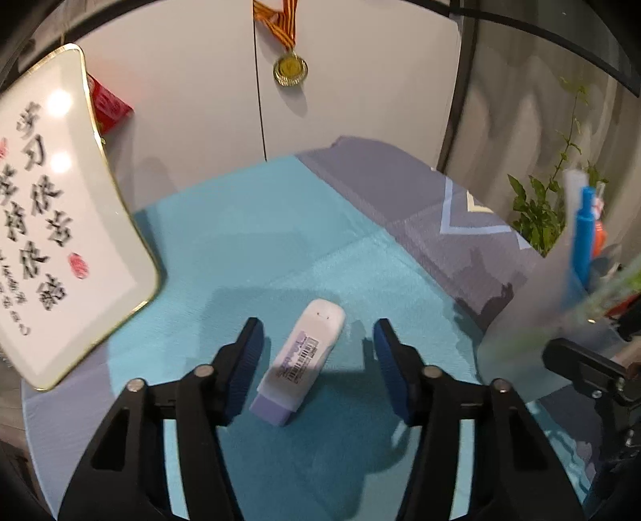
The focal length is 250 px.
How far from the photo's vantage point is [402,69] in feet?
1.35

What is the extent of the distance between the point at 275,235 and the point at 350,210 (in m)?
0.07

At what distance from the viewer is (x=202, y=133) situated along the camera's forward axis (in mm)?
366

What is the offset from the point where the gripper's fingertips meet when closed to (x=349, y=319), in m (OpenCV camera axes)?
(0.018, 0.003, 0.025)

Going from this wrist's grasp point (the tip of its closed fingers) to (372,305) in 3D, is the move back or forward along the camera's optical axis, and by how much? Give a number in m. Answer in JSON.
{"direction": "forward", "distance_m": 0.032}

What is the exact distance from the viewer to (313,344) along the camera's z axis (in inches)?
5.01

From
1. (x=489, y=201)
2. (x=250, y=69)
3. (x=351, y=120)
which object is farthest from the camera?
(x=489, y=201)

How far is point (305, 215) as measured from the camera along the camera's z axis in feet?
0.73

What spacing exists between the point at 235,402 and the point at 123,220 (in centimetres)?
14.8

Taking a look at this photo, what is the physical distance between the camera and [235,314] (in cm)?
15.5

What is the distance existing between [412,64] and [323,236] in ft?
1.74

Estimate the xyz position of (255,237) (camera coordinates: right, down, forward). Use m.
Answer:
(-0.056, -0.021, 0.203)

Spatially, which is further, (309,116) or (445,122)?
(445,122)

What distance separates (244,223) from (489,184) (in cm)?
74.4

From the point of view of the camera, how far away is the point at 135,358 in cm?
12.5

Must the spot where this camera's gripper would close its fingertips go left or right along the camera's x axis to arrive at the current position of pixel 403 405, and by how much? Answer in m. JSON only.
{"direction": "right", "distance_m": 0.028}

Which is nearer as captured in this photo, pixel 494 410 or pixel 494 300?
pixel 494 410

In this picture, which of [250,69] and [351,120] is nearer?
[250,69]

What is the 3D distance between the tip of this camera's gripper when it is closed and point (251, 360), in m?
0.05

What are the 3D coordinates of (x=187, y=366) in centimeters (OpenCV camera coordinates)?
(-8.5, 6.6, 12.8)

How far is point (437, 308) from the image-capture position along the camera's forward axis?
160mm

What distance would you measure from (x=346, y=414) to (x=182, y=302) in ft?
0.44

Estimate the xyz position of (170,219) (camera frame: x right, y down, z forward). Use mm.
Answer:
(-161, -45, 222)

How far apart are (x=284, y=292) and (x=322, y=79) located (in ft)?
1.42

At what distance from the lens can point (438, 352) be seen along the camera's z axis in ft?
0.46

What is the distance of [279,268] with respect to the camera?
182 mm

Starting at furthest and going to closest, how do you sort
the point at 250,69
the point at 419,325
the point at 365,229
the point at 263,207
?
the point at 250,69 > the point at 263,207 > the point at 365,229 > the point at 419,325
